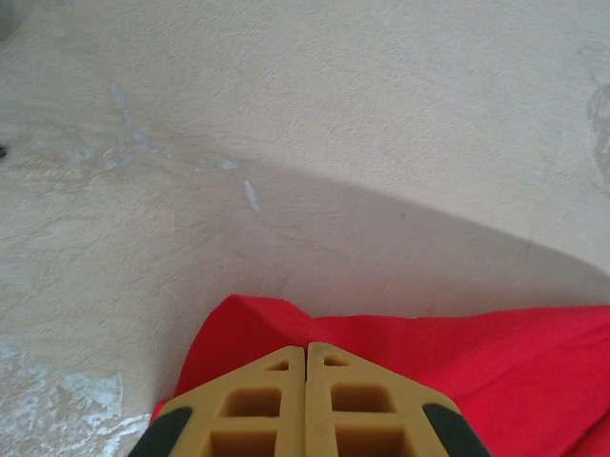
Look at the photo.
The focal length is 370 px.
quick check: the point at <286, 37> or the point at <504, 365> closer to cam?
the point at <286, 37>

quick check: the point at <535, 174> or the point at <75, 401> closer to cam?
the point at <75, 401>

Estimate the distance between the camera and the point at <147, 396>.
6.0 inches

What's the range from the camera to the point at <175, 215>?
6.1 inches

